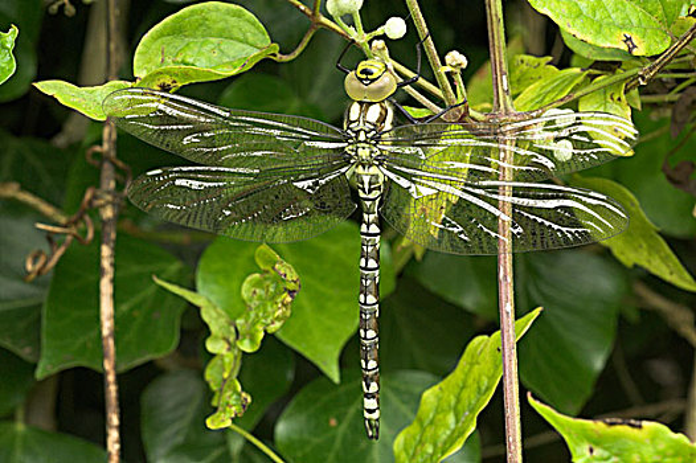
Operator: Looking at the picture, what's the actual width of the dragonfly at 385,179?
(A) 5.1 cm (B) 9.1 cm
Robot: B
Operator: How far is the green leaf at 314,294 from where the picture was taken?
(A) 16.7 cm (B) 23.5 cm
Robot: B
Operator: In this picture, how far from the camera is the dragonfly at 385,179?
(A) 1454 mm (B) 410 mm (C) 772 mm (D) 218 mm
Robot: D
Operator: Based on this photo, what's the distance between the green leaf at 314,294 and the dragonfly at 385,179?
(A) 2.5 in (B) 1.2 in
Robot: B
